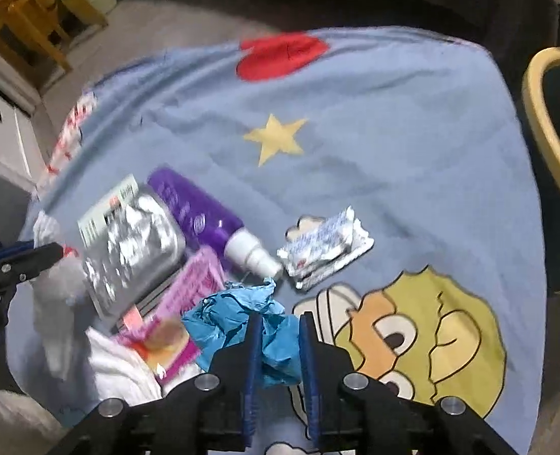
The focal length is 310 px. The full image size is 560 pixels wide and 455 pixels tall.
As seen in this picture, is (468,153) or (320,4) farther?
(320,4)

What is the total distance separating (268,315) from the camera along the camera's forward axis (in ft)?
0.438

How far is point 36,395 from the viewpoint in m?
0.212

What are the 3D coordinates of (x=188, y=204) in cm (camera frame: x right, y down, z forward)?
(-6.4, -1.7, 21.2)

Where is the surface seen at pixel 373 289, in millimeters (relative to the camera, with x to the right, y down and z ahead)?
(59, 39, 189)

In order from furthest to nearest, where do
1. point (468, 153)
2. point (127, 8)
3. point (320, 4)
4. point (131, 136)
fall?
point (127, 8)
point (320, 4)
point (131, 136)
point (468, 153)

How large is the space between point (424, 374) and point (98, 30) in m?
1.570

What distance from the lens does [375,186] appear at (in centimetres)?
21.2

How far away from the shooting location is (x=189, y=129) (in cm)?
27.4

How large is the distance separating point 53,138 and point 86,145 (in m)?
0.707

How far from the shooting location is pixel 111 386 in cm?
17.4

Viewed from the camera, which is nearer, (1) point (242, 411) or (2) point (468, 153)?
(1) point (242, 411)

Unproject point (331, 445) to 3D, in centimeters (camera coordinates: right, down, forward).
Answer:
(1.2, 5.2, 6.0)

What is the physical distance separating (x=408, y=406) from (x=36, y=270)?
217mm

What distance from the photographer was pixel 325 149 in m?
0.232

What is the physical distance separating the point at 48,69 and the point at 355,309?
1.624 m

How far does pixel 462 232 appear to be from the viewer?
7.28 inches

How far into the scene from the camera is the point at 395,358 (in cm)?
17.0

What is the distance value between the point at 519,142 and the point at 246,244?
23.2 centimetres

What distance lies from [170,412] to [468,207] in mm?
212

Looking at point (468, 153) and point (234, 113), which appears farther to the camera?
point (234, 113)

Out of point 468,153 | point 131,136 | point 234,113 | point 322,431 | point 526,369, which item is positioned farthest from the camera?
point 131,136

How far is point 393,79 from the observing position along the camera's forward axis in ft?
0.783
